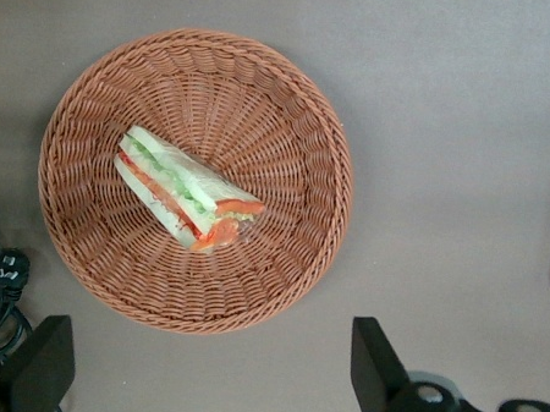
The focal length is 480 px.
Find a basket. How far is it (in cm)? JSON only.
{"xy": [77, 226], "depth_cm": 46.8}
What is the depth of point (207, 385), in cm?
54.8
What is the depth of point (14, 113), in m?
0.481
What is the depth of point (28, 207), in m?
0.502
